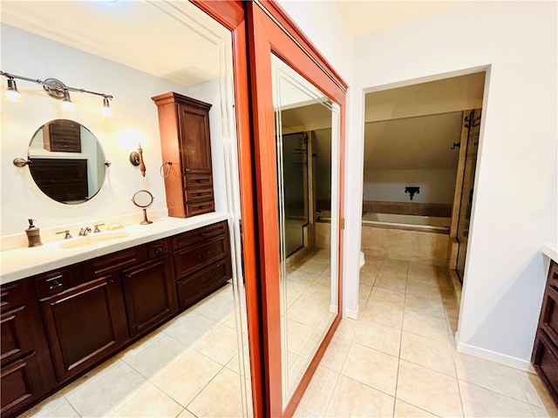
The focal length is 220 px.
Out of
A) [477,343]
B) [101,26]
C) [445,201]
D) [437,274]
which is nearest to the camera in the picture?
[101,26]

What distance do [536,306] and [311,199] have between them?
5.97ft

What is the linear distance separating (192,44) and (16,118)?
1.01m

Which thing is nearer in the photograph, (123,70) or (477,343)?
(123,70)

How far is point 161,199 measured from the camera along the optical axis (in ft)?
4.27

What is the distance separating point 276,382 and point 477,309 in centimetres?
156

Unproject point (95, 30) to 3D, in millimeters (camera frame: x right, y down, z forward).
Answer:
(-820, -801, 974)

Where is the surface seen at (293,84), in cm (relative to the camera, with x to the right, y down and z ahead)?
(8, -65, 114)

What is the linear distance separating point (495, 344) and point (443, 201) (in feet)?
10.1

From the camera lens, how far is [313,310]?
1929 mm

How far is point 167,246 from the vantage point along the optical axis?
1527 mm

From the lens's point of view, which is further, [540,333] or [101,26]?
[540,333]

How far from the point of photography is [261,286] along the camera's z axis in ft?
3.14

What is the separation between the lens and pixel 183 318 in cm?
160

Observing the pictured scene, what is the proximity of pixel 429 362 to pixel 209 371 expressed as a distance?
5.13 ft

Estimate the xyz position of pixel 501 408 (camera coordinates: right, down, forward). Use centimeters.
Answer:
(130, 117, 128)

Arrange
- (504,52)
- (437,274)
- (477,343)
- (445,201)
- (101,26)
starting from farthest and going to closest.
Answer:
1. (445,201)
2. (437,274)
3. (477,343)
4. (504,52)
5. (101,26)

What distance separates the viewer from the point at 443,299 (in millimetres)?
2326

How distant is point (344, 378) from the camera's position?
1.50 metres

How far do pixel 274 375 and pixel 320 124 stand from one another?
1.70 meters

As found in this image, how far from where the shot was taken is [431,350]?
170 cm

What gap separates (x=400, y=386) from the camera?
4.67ft

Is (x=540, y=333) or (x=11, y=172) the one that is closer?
(x=11, y=172)
